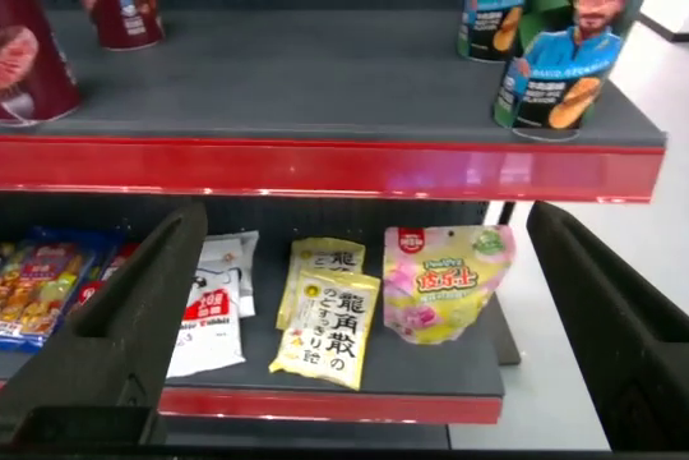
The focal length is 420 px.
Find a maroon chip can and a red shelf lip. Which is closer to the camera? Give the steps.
Maroon chip can: pixel (125, 19), depth ≈ 40.7 cm
Red shelf lip: pixel (35, 164), depth ≈ 30.2 cm
Depths: 30.2 < 40.7
Closer to the camera: red shelf lip
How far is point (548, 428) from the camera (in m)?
1.10
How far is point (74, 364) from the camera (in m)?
0.07
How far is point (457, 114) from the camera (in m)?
0.31
